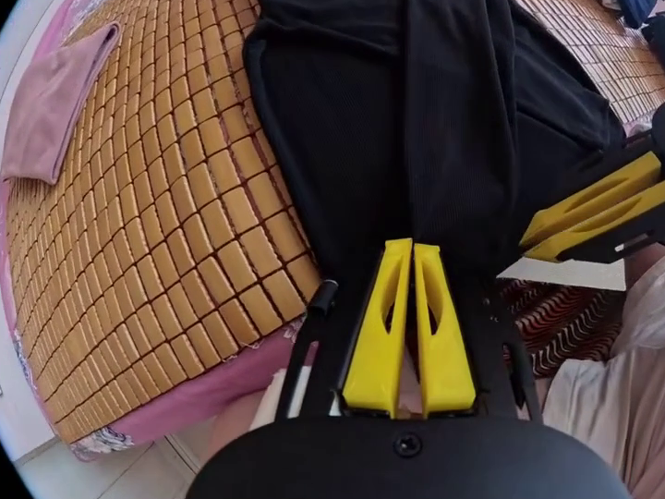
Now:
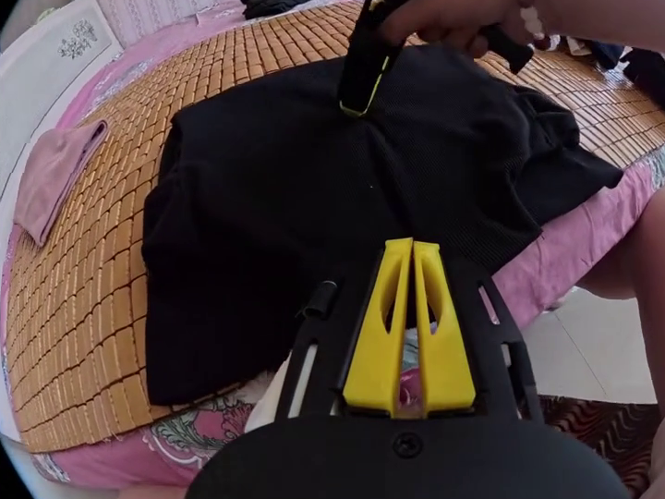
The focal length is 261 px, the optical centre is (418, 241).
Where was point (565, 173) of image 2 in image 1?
[596, 119]
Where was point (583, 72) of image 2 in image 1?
[609, 24]
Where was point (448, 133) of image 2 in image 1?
[528, 72]
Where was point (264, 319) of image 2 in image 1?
[427, 198]
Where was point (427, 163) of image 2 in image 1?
[518, 95]
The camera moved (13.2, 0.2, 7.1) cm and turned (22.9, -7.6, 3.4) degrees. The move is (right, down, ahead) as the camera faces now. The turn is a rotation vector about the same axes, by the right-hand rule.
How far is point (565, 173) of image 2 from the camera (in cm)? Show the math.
Same point in image 1: (596, 119)
Lens distortion: too large to triangulate
Depth: about 22.2 cm
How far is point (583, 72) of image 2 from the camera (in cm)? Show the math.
Same point in image 1: (609, 24)
Lens distortion: too large to triangulate
Depth: about 43.5 cm
